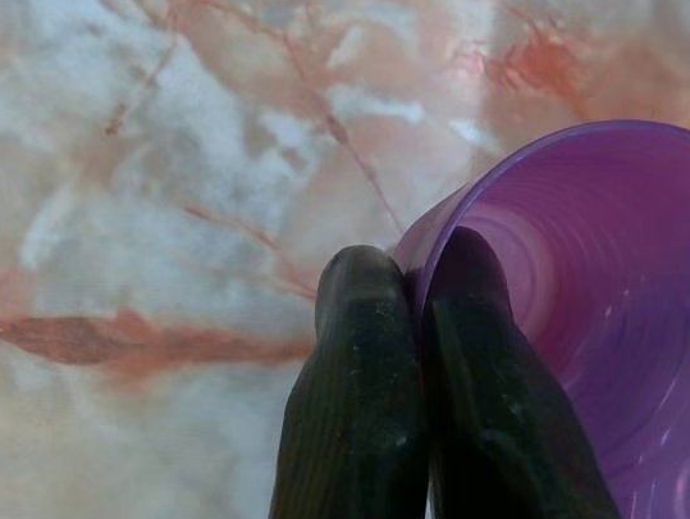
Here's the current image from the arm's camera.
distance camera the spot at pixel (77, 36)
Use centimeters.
19.8 cm
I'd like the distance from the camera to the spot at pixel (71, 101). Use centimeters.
19.3 cm
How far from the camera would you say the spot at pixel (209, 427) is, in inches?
7.1 in
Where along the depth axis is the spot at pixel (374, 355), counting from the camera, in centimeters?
6.1 cm
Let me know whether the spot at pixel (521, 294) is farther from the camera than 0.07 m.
Yep
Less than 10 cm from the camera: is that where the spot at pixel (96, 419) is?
Nope
